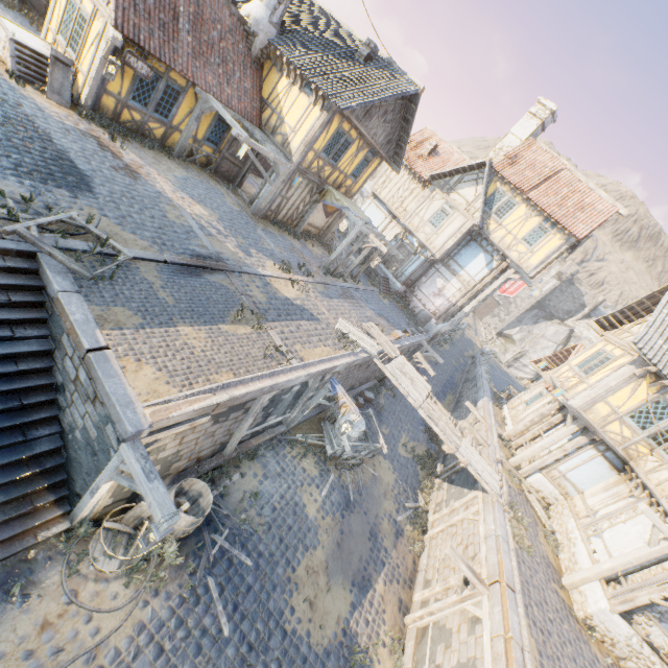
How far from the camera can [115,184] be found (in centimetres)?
976

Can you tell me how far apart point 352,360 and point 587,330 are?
2096 inches

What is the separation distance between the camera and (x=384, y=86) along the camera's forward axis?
1444cm

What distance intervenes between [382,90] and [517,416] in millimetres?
19111

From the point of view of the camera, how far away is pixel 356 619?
9188 mm

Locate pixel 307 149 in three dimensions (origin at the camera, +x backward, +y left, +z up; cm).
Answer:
(-1479, 118, 816)

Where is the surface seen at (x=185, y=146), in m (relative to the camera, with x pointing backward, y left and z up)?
(-14.18, 6.31, 7.95)

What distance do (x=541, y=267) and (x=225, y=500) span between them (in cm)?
2066

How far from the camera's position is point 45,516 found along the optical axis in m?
6.14

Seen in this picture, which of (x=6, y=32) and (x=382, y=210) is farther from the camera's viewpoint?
(x=382, y=210)

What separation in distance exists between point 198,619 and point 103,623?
177cm

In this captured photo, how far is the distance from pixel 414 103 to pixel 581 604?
2047cm

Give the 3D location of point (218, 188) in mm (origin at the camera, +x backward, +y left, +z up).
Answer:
(-15305, 5285, 6672)

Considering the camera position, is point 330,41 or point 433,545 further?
point 330,41

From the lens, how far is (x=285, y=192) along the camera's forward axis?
52.6ft

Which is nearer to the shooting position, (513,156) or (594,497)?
(594,497)

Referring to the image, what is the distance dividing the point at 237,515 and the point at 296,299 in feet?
24.2

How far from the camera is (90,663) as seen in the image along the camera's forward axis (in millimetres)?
5562

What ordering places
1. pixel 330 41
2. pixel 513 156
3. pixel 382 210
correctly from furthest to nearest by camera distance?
pixel 382 210
pixel 513 156
pixel 330 41

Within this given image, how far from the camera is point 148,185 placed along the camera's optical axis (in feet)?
36.3

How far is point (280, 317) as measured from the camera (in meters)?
10.9

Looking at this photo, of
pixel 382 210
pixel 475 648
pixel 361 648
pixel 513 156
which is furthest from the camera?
pixel 382 210

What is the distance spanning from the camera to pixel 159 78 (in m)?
12.0
